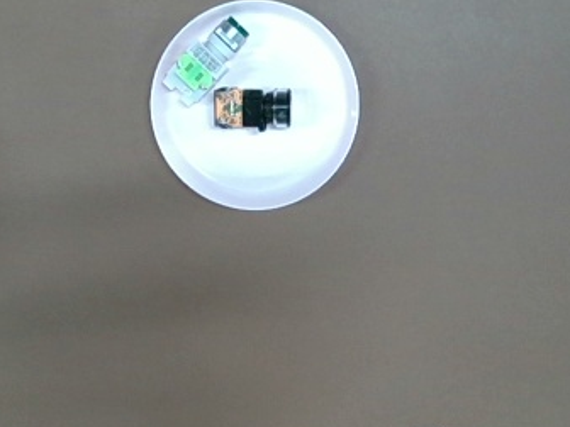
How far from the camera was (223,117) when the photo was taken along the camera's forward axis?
1.882 ft

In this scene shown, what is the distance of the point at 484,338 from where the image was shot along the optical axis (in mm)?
635

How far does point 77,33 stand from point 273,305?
12.28 inches

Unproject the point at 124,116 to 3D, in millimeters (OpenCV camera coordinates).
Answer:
(-148, -90, 600)

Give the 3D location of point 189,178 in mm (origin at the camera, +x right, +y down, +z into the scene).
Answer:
(-87, -32, 596)

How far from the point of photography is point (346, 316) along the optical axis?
63.2 centimetres

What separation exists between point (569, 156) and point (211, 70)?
0.331m

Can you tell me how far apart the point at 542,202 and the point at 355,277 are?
7.25 inches

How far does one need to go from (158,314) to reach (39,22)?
29.3 centimetres

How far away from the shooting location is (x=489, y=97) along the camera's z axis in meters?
0.593

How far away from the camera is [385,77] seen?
591 millimetres

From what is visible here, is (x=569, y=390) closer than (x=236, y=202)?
No

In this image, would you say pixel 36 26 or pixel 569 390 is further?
pixel 569 390

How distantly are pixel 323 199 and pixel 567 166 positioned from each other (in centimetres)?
22.3

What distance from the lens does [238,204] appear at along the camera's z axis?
0.601 m

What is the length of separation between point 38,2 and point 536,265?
0.518m

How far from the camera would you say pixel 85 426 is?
657mm

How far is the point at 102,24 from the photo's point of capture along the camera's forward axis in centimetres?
58.5

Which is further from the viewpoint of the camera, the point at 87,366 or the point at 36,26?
the point at 87,366

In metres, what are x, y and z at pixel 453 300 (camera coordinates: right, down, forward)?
(0.159, 0.083, 0.628)

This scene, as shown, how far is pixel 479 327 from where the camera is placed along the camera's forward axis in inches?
24.92
